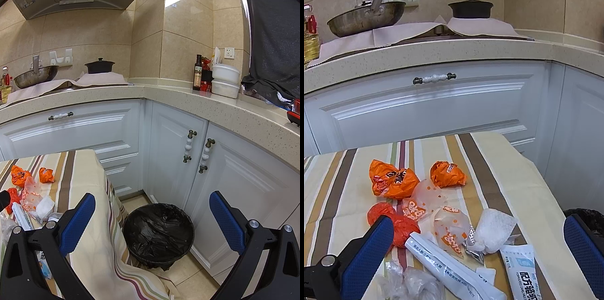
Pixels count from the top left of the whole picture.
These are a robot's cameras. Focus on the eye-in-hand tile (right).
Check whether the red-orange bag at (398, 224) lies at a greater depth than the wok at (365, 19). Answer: no
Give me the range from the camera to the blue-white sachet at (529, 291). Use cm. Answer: About 16.1 cm.
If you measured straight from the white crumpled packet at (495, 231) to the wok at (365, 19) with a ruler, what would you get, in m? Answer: It's about 0.719 m.
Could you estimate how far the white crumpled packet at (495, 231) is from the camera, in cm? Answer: I'd say 22.1 cm.
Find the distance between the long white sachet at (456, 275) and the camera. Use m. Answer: 0.187 m.
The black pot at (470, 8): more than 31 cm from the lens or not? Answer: yes
